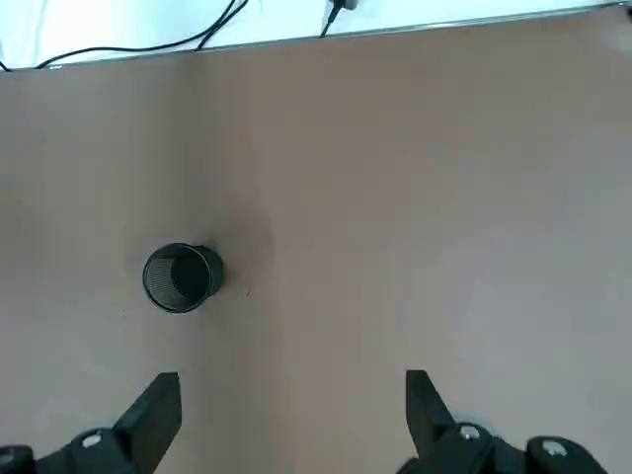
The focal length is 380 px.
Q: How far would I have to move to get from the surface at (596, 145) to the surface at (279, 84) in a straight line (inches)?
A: Around 19.4 inches.
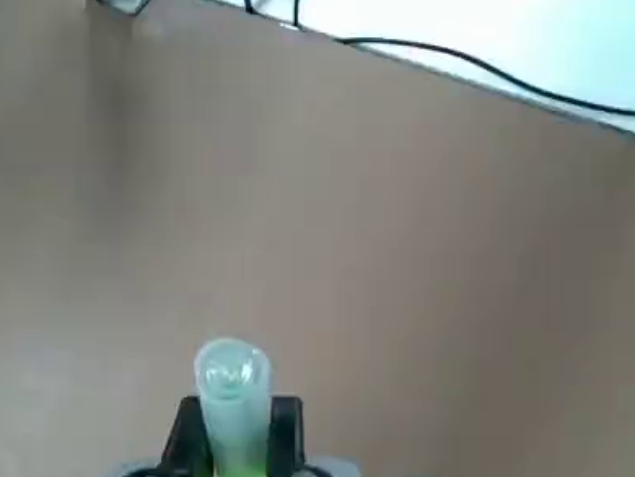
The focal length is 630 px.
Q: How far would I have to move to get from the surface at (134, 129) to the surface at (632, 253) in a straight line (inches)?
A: Around 15.8 inches.
